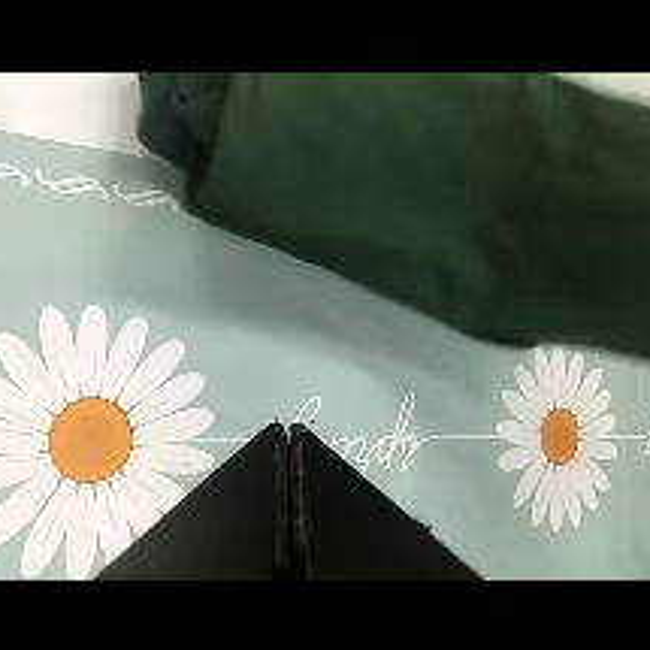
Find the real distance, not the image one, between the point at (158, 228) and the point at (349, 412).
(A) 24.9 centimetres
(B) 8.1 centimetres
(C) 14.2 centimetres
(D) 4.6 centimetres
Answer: (C) 14.2 centimetres
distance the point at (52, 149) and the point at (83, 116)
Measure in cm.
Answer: 2.2 centimetres
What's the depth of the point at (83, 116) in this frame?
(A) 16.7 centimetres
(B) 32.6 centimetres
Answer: (B) 32.6 centimetres
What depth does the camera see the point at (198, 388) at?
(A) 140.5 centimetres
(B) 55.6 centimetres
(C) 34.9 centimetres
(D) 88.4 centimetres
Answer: (C) 34.9 centimetres
